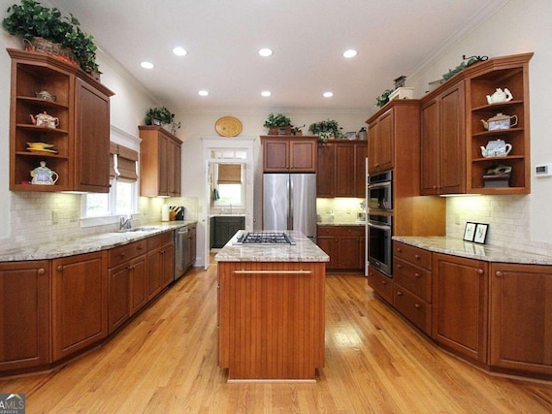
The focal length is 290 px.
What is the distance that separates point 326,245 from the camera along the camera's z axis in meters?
5.24

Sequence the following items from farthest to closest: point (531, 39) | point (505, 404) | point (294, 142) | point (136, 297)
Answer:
point (294, 142) → point (136, 297) → point (531, 39) → point (505, 404)

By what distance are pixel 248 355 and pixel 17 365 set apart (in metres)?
1.67

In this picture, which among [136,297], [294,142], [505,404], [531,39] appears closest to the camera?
[505,404]

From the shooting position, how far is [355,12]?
2.72 meters

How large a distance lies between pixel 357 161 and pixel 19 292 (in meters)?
5.05

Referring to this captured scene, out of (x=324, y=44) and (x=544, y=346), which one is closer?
(x=544, y=346)

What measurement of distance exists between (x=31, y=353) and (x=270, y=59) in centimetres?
374

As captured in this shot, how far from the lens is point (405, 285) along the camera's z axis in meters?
3.10

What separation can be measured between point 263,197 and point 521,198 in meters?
3.52

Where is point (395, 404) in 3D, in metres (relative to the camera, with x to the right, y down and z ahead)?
(0.77, 1.28, 1.87)

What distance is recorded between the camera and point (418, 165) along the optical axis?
341 centimetres

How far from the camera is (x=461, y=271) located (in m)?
2.38

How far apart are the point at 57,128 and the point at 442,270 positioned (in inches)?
139

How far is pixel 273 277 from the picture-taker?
80.8 inches

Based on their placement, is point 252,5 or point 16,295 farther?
point 252,5

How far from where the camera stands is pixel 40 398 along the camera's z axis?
1891 mm

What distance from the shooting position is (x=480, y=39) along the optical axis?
9.47 feet

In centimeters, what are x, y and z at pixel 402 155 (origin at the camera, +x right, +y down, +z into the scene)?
(149, -61, 342)

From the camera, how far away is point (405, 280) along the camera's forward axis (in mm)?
3098

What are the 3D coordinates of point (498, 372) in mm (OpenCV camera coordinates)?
(1690, 1262, 2208)

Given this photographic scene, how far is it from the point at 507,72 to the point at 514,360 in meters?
2.29

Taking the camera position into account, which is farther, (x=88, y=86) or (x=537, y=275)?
(x=88, y=86)
